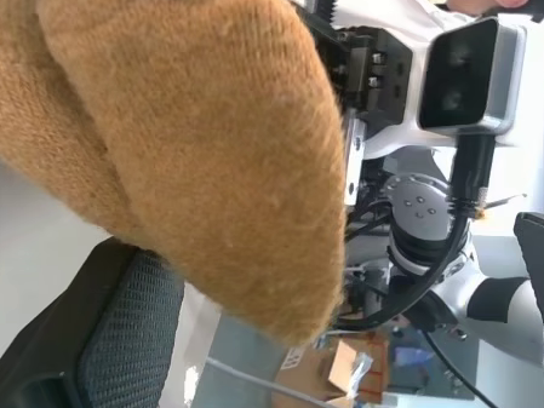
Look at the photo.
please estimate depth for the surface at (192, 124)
Depth: 6.2 cm.
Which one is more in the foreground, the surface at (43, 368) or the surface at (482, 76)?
Pretty sure it's the surface at (43, 368).
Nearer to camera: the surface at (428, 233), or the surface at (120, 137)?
That's the surface at (120, 137).
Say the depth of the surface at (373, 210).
Somewhere near 35.8 cm.
